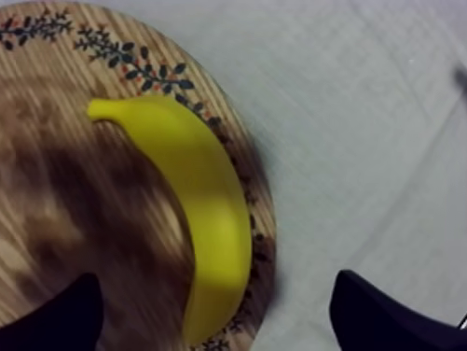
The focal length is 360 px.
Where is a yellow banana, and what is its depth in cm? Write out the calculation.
Position in the image: (204, 201)
Opposite edges: (141, 96), (234, 315)
Size in the image = √((234 − 141)² + (315 − 96)²) = 238 px
True size ≈ 14.3 cm
Distance = focal length × true size ÷ size in the image = 360 × 14.3 ÷ 238 = 21.6 cm
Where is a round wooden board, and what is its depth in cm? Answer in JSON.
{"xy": [0, 187], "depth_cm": 21.4}
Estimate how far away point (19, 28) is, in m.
0.206
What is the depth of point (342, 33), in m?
0.227
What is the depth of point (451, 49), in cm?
23.4
